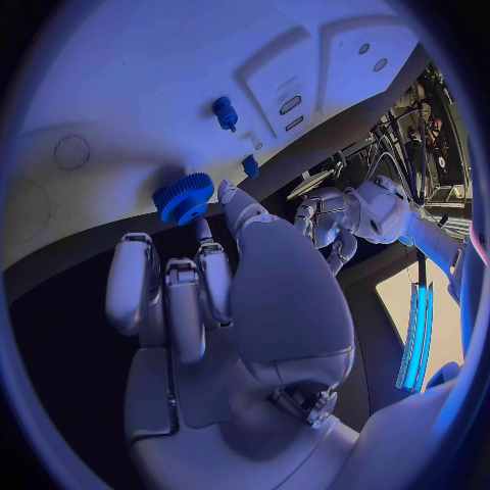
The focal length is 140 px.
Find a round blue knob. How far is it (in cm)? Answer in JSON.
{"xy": [186, 199], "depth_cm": 11.1}
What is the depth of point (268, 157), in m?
0.21
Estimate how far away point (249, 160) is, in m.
0.17
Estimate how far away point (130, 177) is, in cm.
8.3
